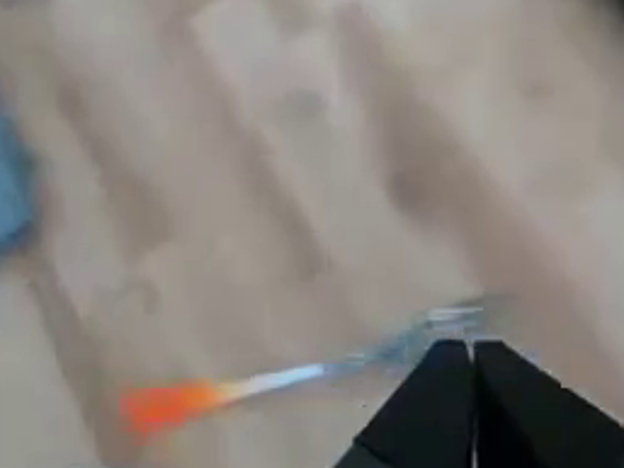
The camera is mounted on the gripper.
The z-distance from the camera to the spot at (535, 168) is 374 millimeters.
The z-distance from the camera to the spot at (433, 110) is 399 millimeters.
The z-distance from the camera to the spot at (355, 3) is 428 millimeters.
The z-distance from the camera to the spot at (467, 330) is 366 millimeters.
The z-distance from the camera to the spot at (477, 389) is 87 millimeters.
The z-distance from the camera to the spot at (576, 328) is 350 millimeters.
